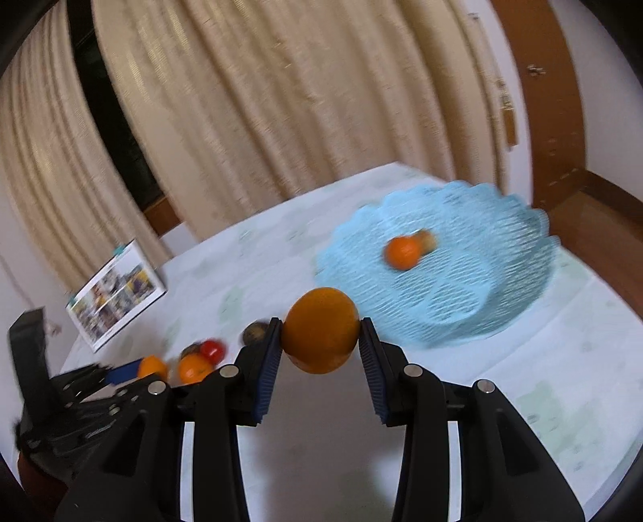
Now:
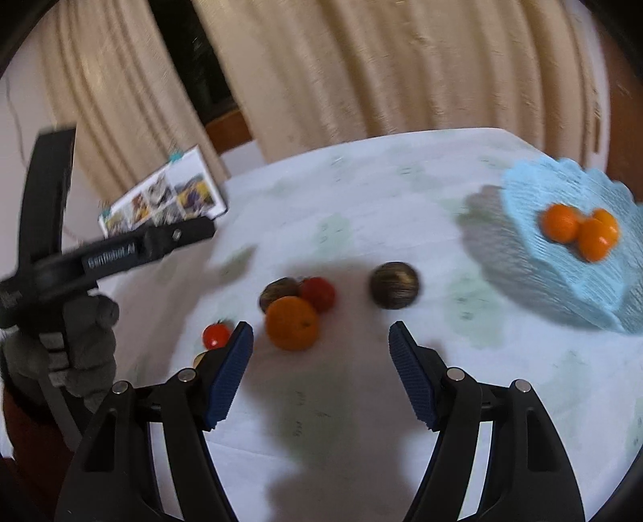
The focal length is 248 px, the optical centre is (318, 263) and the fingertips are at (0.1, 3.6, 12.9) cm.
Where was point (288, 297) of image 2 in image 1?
[190, 354]
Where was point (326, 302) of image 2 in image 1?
[216, 354]
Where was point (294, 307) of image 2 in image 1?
[193, 360]
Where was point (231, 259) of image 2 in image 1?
[168, 332]
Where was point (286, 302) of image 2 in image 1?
[189, 358]
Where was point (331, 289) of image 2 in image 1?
[221, 345]
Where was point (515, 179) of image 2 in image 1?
[356, 228]
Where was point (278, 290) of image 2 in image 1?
[188, 351]
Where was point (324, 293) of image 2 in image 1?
[215, 348]
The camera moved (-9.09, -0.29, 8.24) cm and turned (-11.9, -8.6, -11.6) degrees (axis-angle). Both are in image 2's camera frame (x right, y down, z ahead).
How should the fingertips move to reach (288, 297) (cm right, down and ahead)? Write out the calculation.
In image 1: (190, 354)
Lens distortion: too large to triangulate
Depth ≈ 18.1 cm
Right of the camera = (x − centre x) × depth ÷ focal length = (288 − 318) × 18.1 ÷ 248 = -2.2 cm
Down from the camera = (y − centre y) × depth ÷ focal length = (297 − 263) × 18.1 ÷ 248 = 2.5 cm
Offset = (right, down, depth) − fingertips = (-2.2, 2.5, 18.1) − (0.1, 3.6, 12.9) = (-2.3, -1.1, 5.2) cm
Would the fingertips close on that exact spot? no
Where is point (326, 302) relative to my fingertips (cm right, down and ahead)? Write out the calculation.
In image 1: (216, 354)
Lens distortion: too large to triangulate
Depth ≈ 19.0 cm
Right of the camera = (x − centre x) × depth ÷ focal length = (326 − 318) × 19.0 ÷ 248 = 0.6 cm
Down from the camera = (y − centre y) × depth ÷ focal length = (302 − 263) × 19.0 ÷ 248 = 3.0 cm
Offset = (right, down, depth) − fingertips = (0.6, 3.0, 19.0) − (0.1, 3.6, 12.9) = (0.5, -0.6, 6.1) cm
Would the fingertips close on that exact spot? no
